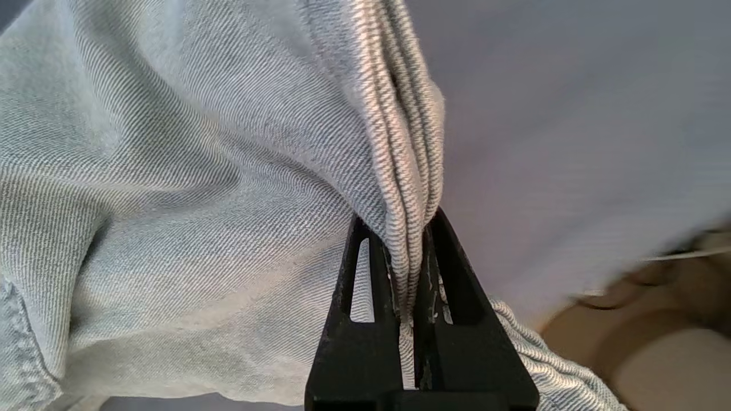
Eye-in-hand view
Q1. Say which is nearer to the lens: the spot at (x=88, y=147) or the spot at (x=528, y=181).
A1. spot at (x=88, y=147)

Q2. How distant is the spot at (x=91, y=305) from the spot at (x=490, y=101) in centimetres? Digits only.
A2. 27

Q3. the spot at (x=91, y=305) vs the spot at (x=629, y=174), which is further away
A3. spot at (x=629, y=174)

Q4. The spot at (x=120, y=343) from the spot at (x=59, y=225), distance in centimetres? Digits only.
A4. 8

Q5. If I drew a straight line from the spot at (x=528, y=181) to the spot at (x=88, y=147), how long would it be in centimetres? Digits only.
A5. 27

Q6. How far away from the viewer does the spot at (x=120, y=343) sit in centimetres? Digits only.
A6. 21

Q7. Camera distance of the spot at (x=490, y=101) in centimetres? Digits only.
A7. 26

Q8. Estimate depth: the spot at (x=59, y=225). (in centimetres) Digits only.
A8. 17

